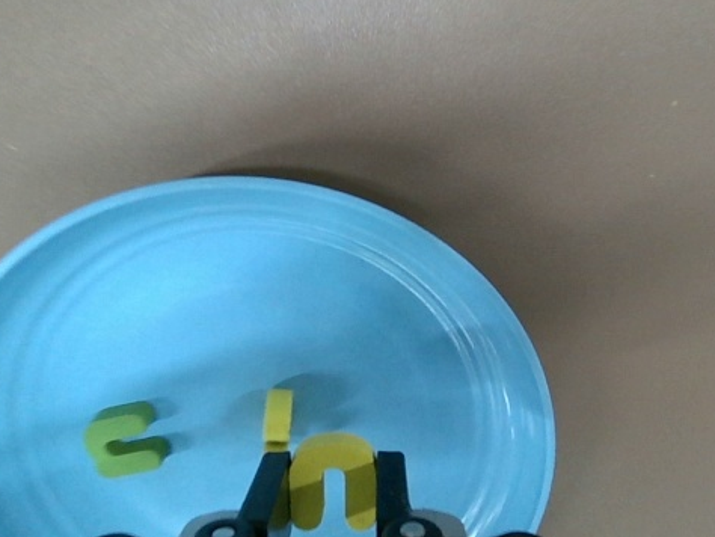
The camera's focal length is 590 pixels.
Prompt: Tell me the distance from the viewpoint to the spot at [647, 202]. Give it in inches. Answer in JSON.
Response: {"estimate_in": 7.4}

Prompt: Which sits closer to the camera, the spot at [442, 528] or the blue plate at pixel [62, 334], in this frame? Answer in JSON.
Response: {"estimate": "spot at [442, 528]"}

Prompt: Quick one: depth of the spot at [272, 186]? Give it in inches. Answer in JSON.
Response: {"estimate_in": 6.2}

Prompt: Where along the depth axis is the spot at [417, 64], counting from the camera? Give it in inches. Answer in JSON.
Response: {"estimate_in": 6.8}

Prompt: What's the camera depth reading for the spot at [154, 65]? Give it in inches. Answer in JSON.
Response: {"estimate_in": 6.7}

